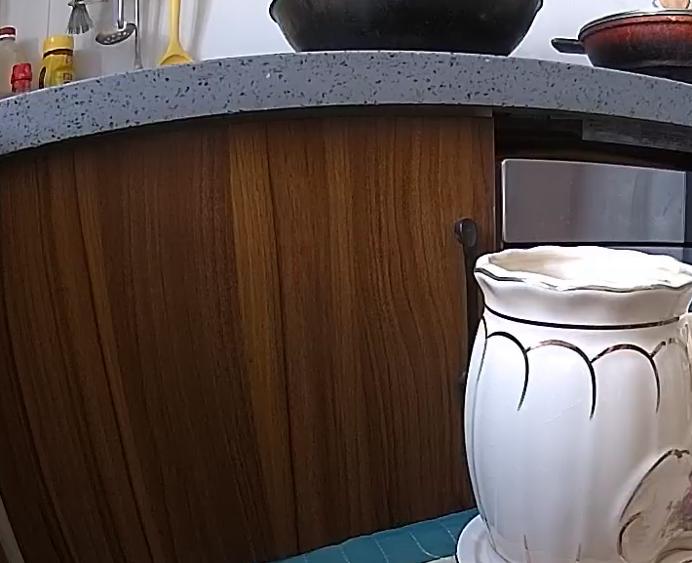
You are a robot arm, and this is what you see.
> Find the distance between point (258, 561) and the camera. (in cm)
50.0 cm.
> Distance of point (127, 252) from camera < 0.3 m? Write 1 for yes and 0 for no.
0
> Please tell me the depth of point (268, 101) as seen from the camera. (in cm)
Roughly 42.6 cm.
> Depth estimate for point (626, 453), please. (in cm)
Its depth is about 17.8 cm.
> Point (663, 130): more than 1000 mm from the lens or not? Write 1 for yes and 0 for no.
0
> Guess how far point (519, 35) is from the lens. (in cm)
Maybe 74.8 cm.
